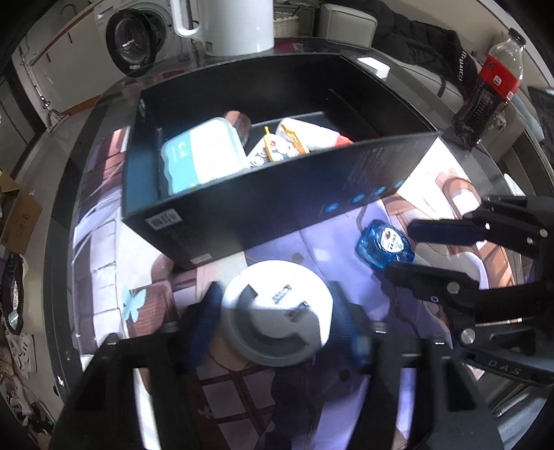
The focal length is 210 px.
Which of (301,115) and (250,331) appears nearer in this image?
(250,331)

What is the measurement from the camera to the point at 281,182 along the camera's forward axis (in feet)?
0.28

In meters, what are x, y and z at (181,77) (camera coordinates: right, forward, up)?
(-0.068, 0.113, 0.111)

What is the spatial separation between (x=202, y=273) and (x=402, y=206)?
16.2 centimetres

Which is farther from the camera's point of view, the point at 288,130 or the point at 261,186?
the point at 288,130

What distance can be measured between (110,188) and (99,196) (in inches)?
0.61

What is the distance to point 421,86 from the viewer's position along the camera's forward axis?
292 millimetres

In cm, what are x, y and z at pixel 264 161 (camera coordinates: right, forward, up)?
(-0.8, 15.2, 5.1)

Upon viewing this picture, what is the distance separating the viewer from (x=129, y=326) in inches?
4.32

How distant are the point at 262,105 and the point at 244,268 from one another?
139mm

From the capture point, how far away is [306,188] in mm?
97

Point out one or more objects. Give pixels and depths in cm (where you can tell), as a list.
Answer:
- cola bottle (491, 86)
- pale blue case (200, 156): 11.9 cm
- black box (277, 204): 10.0 cm
- round white USB hub (277, 315): 10.3 cm
- white kettle (224, 24)
- small blue bottle (384, 245): 12.1 cm

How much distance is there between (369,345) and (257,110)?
19.0 cm

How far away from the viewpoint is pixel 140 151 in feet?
0.31

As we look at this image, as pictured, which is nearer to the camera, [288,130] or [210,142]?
[210,142]

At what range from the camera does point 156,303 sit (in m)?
0.12

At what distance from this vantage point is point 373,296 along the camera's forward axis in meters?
0.12

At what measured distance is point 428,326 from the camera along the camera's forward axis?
0.374ft
